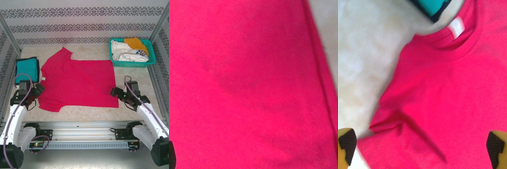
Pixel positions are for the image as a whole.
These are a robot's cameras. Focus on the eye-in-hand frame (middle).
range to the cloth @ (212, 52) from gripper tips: 149 millimeters
